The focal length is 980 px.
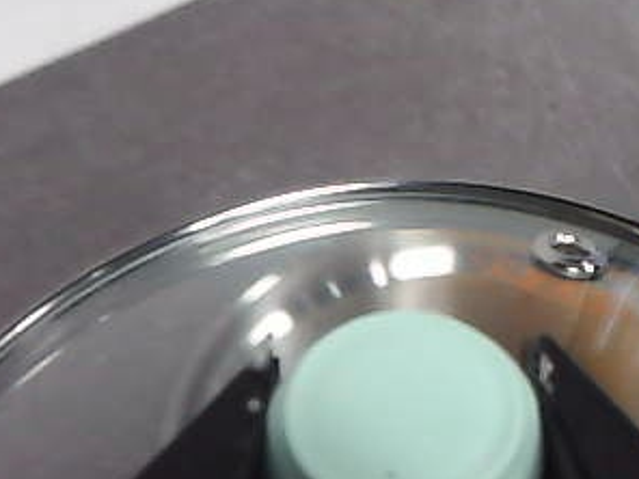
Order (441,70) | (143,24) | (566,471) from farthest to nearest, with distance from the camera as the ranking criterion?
(143,24), (441,70), (566,471)

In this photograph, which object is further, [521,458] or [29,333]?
[29,333]

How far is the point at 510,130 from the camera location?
581 mm

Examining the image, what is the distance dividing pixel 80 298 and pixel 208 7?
1.919 ft

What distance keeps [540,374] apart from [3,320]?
0.425 m

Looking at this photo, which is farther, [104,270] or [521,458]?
[104,270]

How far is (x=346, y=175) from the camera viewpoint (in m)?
0.560

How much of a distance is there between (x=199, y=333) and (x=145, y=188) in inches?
15.93

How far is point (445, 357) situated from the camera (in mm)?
108

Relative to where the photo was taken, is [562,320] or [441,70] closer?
[562,320]

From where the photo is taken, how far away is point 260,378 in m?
0.112

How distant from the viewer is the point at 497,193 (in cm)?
18.0

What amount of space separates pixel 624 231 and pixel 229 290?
0.071m

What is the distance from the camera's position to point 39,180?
22.72 inches

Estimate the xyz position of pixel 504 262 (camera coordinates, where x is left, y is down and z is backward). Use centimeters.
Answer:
(-3.3, 0.4, -17.4)

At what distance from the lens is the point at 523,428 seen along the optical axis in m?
0.098

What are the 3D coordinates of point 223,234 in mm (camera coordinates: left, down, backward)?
(17, -1, -178)

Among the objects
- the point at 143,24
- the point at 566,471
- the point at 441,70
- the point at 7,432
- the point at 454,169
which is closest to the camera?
the point at 566,471

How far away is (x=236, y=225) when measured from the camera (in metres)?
0.179

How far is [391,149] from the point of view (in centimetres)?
57.6

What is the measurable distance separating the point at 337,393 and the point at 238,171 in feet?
1.541

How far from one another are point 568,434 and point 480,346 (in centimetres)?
1.7

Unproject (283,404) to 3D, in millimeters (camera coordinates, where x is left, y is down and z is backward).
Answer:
(4, 17, -104)
